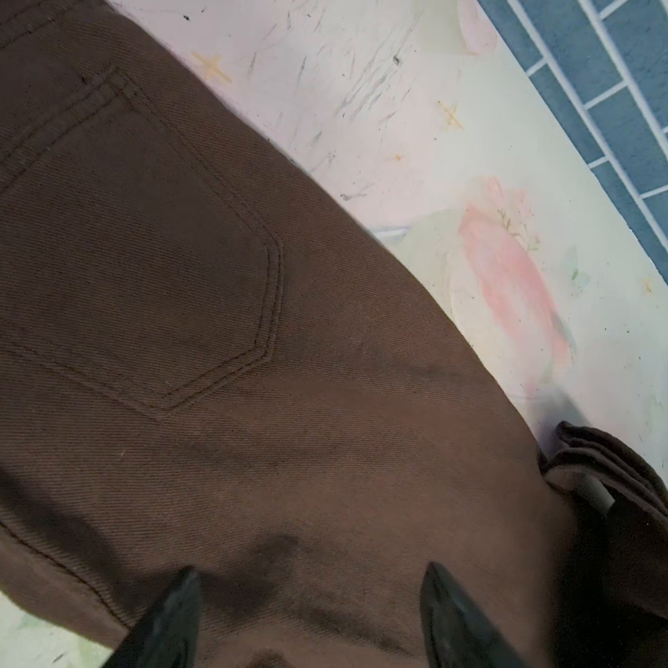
Prompt: Which has less clearance from the photo's top edge, the back pocket or the raised hem?
Response: the back pocket

Prompt: If I poke the raised hem on its right side, will it slide toward the centre of the photo?
Response: yes

Prompt: With equal real widths, which would appear narrower in the image: the raised hem or the back pocket?
Response: the raised hem

Prompt: Suppose scene points in front of the lens get negative z values. Which object's z is the maximum of the two, the raised hem or the back pocket?
Response: the back pocket

Prompt: If I poke the right side of the back pocket, as seen in the image, does it move closer to the raised hem?
Response: no

Prompt: Does dragging the back pocket rightward take it away from the middle of the image?
Response: no

